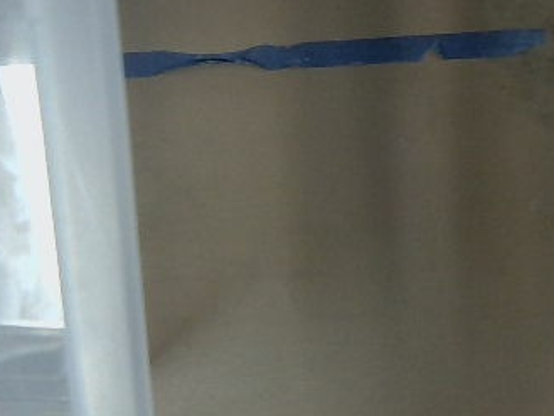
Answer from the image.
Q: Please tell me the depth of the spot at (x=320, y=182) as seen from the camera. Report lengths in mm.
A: 317
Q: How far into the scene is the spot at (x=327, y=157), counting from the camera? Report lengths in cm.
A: 31.4
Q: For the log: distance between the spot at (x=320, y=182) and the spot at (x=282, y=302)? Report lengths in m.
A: 0.056
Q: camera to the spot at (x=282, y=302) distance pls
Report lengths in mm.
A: 337
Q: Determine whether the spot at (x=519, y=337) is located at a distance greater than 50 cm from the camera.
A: nope
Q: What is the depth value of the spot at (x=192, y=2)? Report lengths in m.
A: 0.307
